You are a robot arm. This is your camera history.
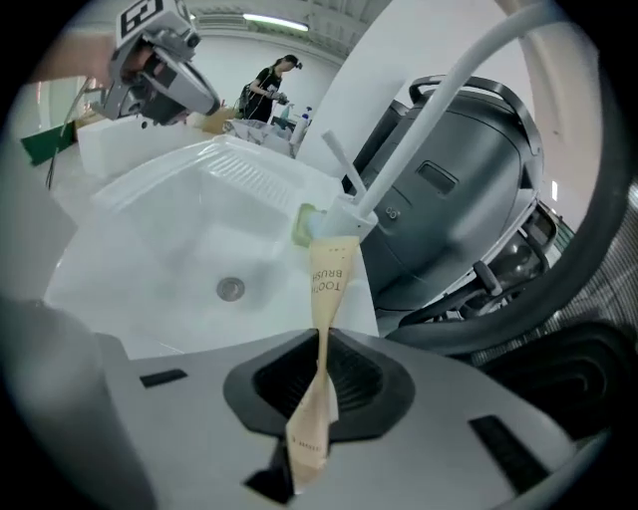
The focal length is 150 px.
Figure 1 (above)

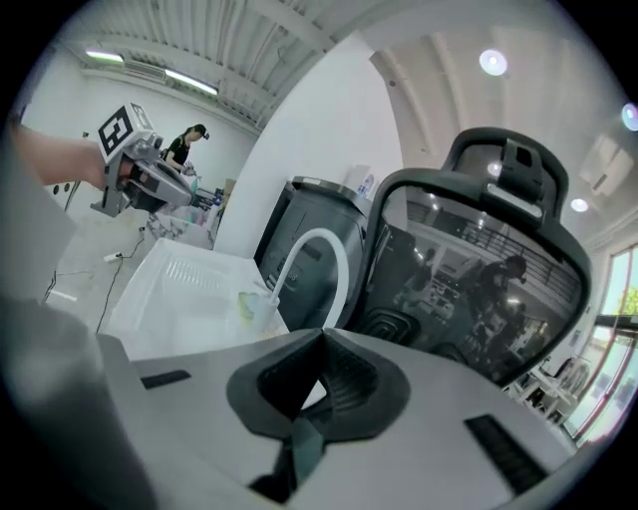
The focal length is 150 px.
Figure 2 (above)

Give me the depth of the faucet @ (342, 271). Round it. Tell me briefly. Somewhere near 21 centimetres.
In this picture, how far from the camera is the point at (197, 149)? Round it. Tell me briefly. Close to 248 centimetres.
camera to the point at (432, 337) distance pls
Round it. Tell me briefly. The point at (432, 337) sits about 25 centimetres away.
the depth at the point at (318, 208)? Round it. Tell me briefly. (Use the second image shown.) It's roughly 71 centimetres from the lens.
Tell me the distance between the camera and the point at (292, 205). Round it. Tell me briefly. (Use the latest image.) Looks like 86 centimetres.
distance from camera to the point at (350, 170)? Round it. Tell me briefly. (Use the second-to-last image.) The depth is 14 centimetres.
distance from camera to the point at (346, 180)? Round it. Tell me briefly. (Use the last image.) Close to 206 centimetres.
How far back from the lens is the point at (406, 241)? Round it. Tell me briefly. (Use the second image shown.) 28 centimetres, roughly.
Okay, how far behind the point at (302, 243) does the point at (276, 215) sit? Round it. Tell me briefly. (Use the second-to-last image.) Something like 13 centimetres.
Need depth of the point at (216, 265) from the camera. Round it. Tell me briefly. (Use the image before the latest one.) The camera is 30 centimetres from the point at (216, 265).
